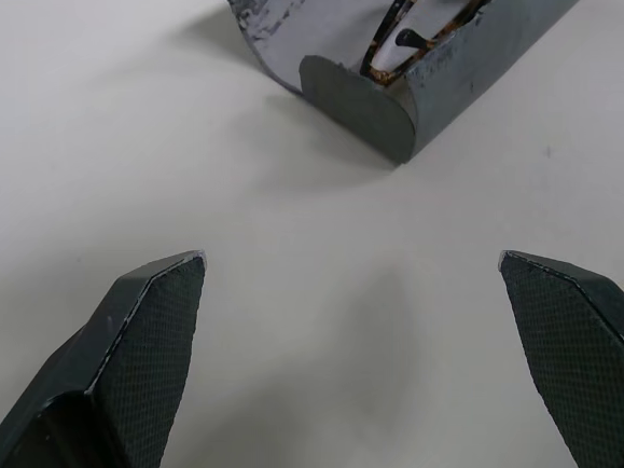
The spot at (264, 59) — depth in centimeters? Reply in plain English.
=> Roughly 18.7 cm.
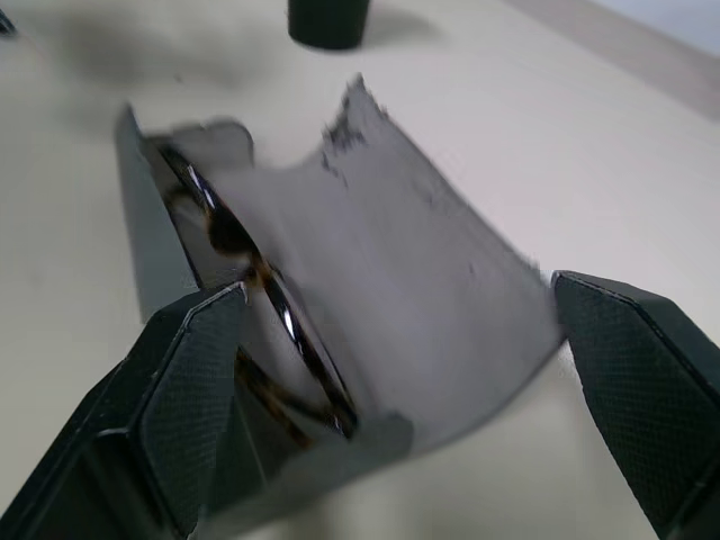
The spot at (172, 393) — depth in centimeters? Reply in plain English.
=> Roughly 6.4 cm.
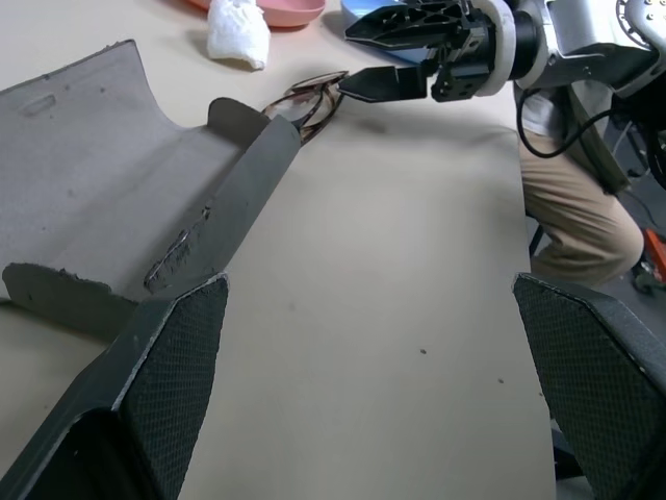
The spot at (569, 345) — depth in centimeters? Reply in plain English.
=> Roughly 7.9 cm.
